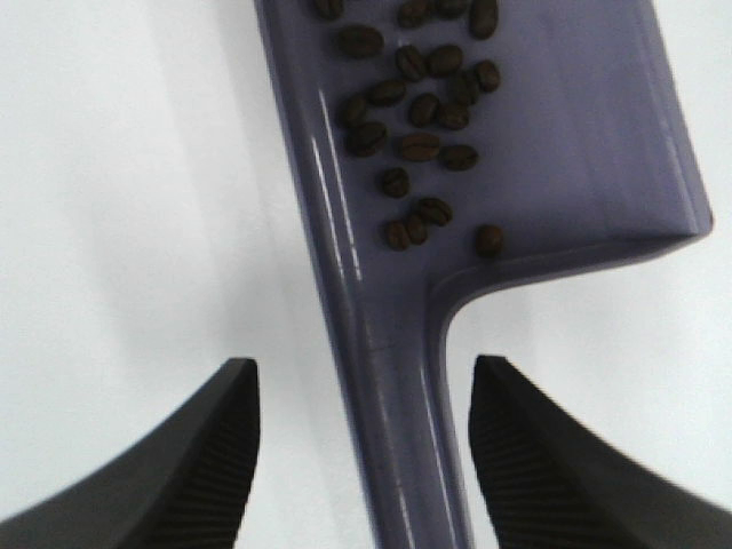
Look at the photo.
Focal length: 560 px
Depth check: is the point at x=38, y=76 in front of the point at x=146, y=485 from the camera's point of view? (yes/no)
no
Which object has the greater depth, the point at x=495, y=422 or the coffee bean at x=419, y=114? Reply in plain English.
the coffee bean at x=419, y=114
What is the depth value of the point at x=452, y=268? In m, please. Roughly is fine. Reply in plain English.
It's roughly 0.17 m from the lens.
I want to know how far the point at x=452, y=268 is from the coffee bean at x=419, y=114. In m, please. Roughly is fine. Reply in plain English.
Looks like 0.05 m.
Distance from the point at x=495, y=422 to the point at x=146, y=485? In m, please. Roughly is fine. Reply in plain English.
Roughly 0.06 m.
Tell me the distance from the viewpoint to the point at x=81, y=135. In m, please. Roughly is fine. Reply in plain English.
Maybe 0.16 m.
What's the distance to the point at x=28, y=440 from the camera position? In m, please. Roughly is fine. Reply in plain English.
Somewhere near 0.18 m.
